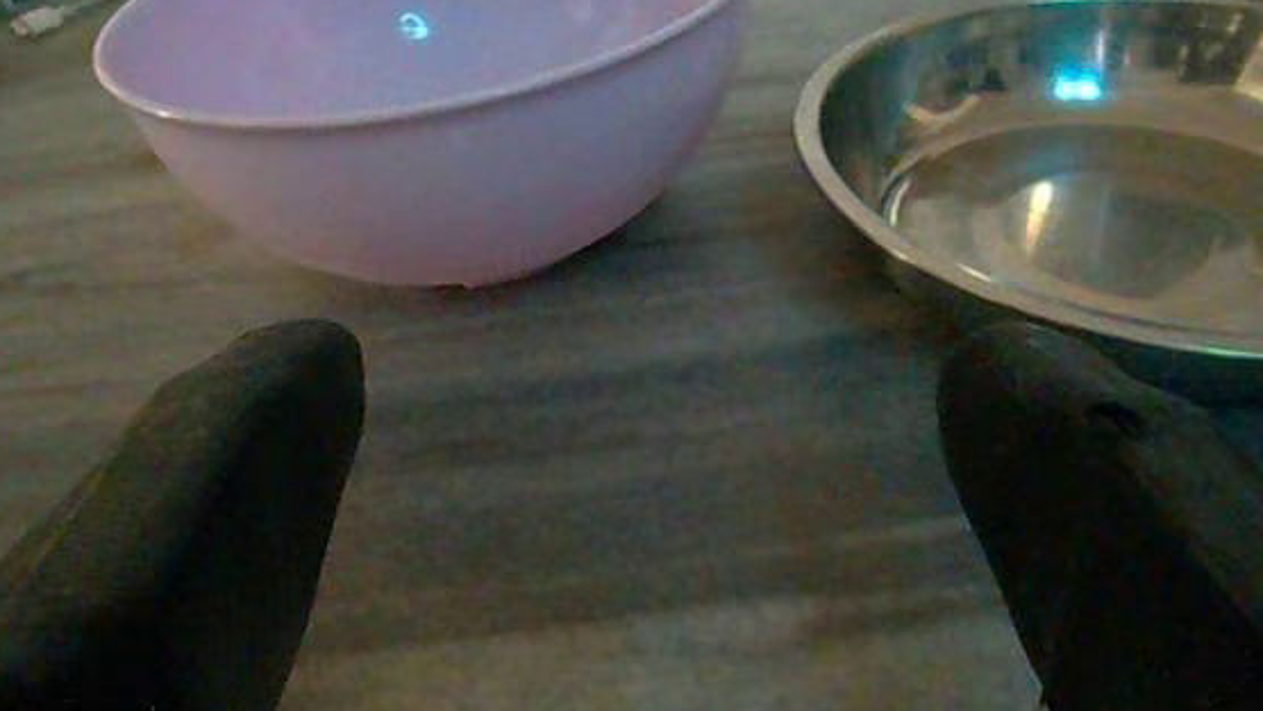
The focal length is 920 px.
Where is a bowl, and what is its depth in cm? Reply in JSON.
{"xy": [432, 67], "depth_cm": 25.7}
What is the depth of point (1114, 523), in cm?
6.9
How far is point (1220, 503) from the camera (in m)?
0.063
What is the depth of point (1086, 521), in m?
0.073
